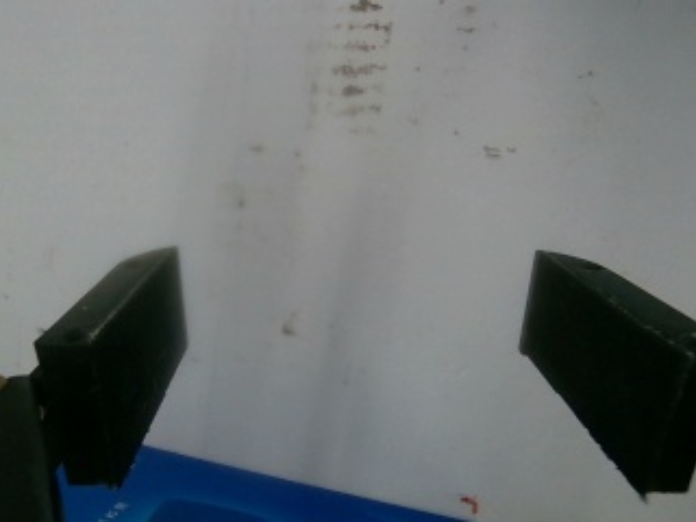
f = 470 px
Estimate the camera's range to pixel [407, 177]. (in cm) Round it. 25 centimetres.
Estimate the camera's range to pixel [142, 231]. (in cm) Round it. 26 centimetres.
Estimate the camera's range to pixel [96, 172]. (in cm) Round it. 27 centimetres.
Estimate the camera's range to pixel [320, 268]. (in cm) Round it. 26 centimetres.
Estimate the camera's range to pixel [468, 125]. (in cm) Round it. 25 centimetres.
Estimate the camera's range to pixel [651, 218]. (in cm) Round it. 25 centimetres.
